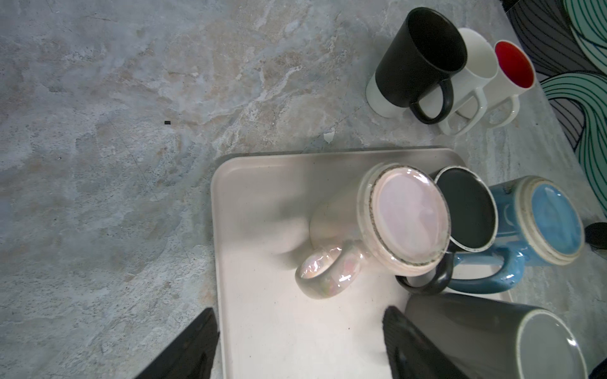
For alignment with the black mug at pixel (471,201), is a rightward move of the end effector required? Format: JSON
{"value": true}
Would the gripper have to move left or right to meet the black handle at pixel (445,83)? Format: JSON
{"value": "right"}
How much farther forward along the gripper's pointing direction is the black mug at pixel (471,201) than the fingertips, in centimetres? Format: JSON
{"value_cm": 12.5}
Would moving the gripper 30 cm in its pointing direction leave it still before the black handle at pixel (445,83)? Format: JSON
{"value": false}
